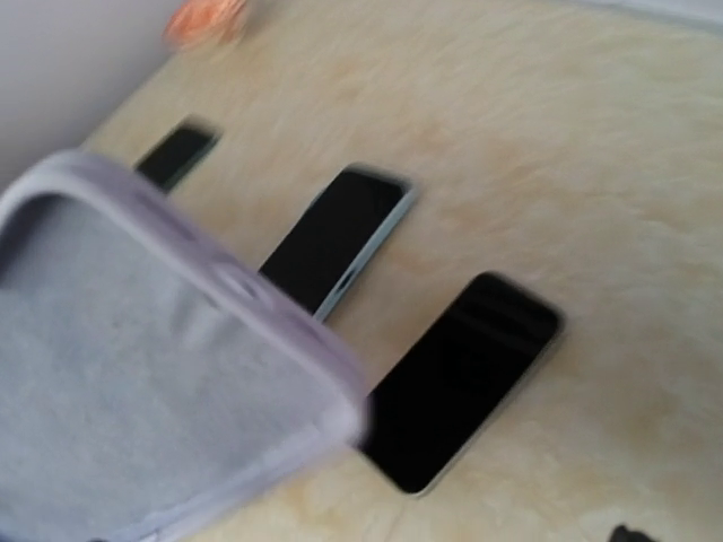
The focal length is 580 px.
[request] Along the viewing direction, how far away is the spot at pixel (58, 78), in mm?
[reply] 685 millimeters
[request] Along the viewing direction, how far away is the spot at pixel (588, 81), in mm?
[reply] 453 millimeters
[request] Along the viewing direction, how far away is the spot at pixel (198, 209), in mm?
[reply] 535 millimeters
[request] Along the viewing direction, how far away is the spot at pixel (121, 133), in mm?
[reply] 677 millimeters
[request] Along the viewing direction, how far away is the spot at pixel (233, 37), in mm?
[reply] 679 millimeters
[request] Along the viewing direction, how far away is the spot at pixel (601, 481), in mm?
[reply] 290 millimeters
